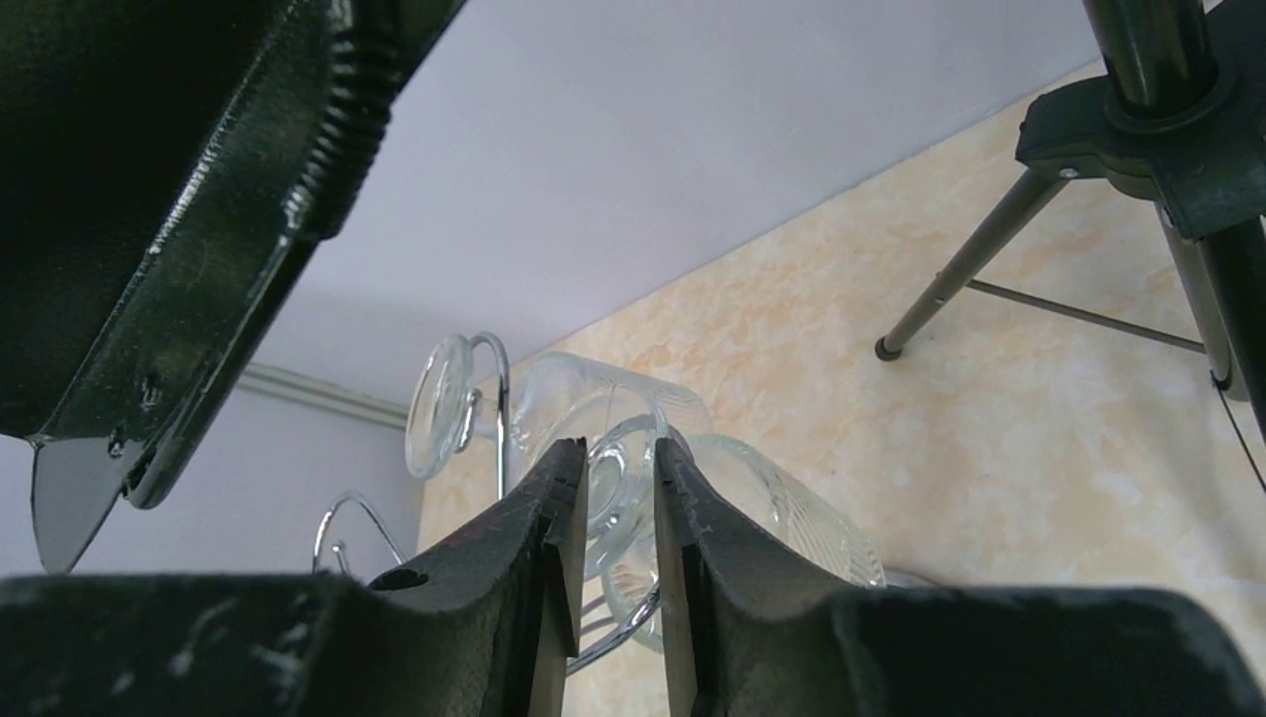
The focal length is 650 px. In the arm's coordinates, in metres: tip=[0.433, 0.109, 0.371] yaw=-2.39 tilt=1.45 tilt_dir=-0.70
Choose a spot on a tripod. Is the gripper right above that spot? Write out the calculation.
Tripod: at (1153, 127)
Going straight down, the gripper lands at: (616, 451)
Gap right in the image: about 0.117 m
Gap up in the image: about 0.077 m
Image right, in the arm's axes = (cos(yaw), sin(yaw)) = (cos(-2.39), sin(-2.39)) = (-0.731, -0.683)
Image up, in the arm's axes = (-sin(yaw), cos(yaw)) = (0.683, -0.731)
Move = gap right * image right + gap up * image up = 0.117 * (-0.731, -0.683) + 0.077 * (0.683, -0.731) = (-0.033, -0.136) m
Goal = tip + move = (0.433, 0.109) + (-0.033, -0.136) = (0.400, -0.027) m
Distance to move = sqrt((-0.033)^2 + (-0.136)^2) = 0.140 m
Lined up (within 0.02 m)? 0.140 >= 0.02, so no
